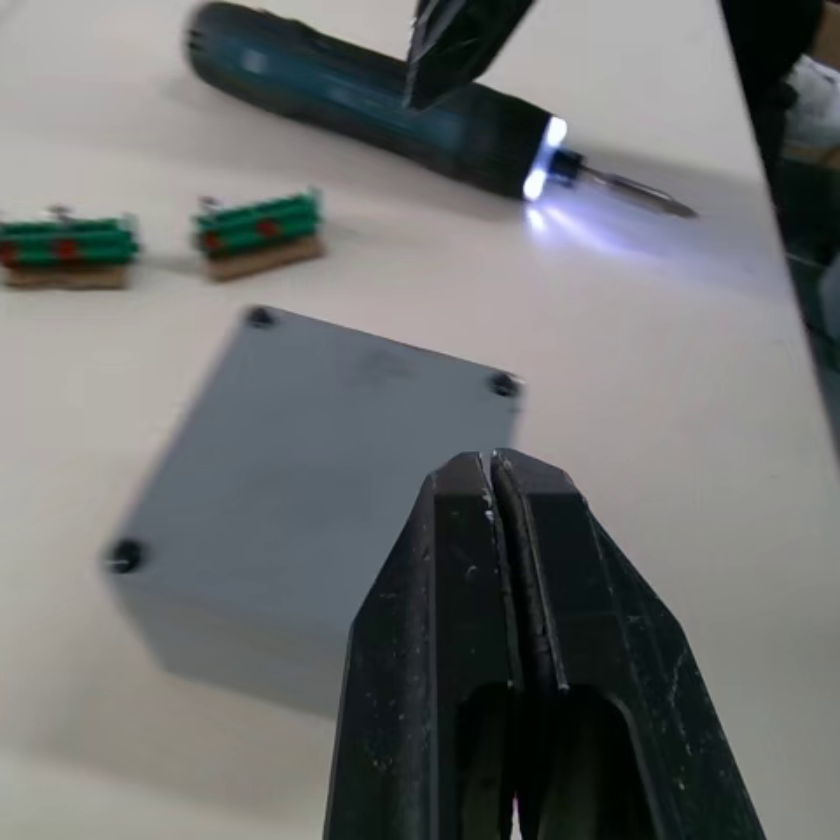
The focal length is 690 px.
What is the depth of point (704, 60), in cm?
41.5
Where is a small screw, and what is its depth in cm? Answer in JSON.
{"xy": [126, 555], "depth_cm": 13.1}
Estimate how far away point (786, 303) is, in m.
0.289
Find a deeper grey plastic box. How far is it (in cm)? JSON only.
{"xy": [266, 520], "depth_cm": 13.8}
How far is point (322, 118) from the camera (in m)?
0.295
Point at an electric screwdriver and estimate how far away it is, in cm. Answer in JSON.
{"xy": [483, 139], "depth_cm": 27.2}
